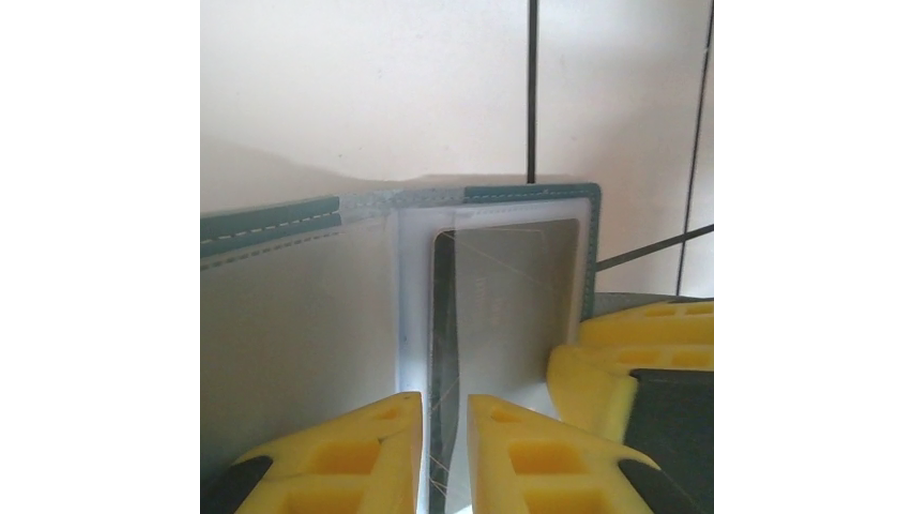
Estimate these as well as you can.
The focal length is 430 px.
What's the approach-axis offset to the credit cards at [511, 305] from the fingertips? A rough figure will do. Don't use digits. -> four centimetres
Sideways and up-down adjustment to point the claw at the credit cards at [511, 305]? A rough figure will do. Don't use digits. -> right by two centimetres, then up by zero centimetres
